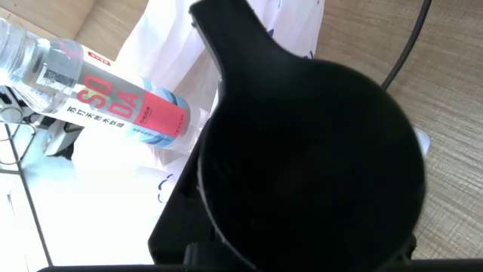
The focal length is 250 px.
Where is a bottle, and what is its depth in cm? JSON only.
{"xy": [69, 82], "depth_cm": 16.4}
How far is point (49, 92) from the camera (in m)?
0.160
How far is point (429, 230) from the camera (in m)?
0.170
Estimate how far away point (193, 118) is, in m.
0.256
